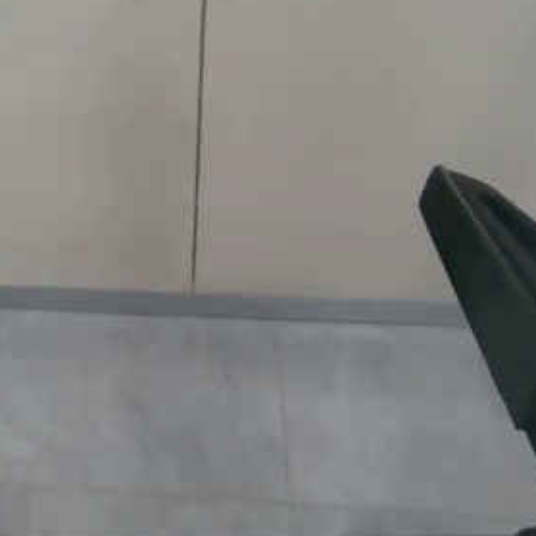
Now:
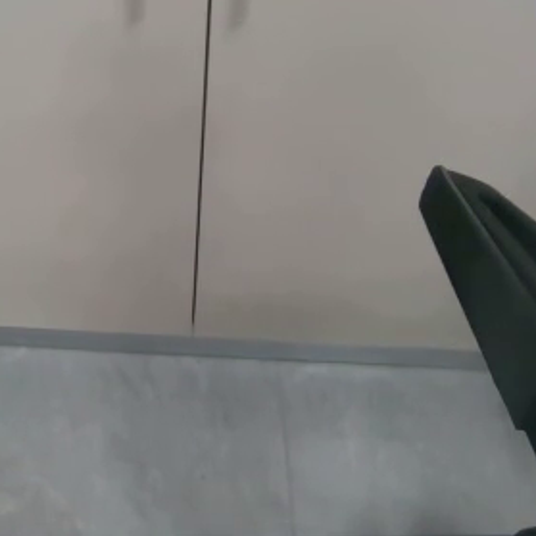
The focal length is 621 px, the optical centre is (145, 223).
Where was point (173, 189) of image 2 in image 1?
[175, 148]
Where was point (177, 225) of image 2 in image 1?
[178, 183]
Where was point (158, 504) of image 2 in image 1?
[163, 448]
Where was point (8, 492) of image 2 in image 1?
[23, 439]
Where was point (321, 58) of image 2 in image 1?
[306, 22]
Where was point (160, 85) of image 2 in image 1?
[162, 49]
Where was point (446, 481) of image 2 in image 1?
[432, 426]
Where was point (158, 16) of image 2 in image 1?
out of view
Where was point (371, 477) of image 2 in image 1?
[362, 423]
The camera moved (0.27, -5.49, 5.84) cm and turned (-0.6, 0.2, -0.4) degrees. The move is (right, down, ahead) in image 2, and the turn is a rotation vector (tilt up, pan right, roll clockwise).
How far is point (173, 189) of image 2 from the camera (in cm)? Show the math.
Match in image 1: (175, 148)
Lens distortion: small
With the camera's turn undone = (175, 148) rotated by (0.6, -0.2, 0.4) degrees = (173, 142)
Disparity in y = 142 - 189 = -47 px
Pixels from centre = 142 - 223 = -81 px
Depth = (focal length × move down - pixels from centre × move ahead) / disparity = (621 × (-5.49) - (-81) × 5.84) / (-47) = (-3409.29 - (-473.04)) / (-47) = -2936.25 / (-47) = 62.5 cm
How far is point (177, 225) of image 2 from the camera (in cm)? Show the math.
Match in image 1: (178, 183)
Lens distortion: small
With the camera's turn undone = (178, 183) rotated by (0.6, -0.2, 0.4) degrees = (176, 177)
Disparity in y = 177 - 225 = -48 px
Pixels from centre = 177 - 223 = -46 px
Depth = (focal length × move down - pixels from centre × move ahead) / disparity = (621 × (-5.49) - (-46) × 5.84) / (-48) = (-3409.29 - (-268.64)) / (-48) = -3140.65 / (-48) = 65.4 cm
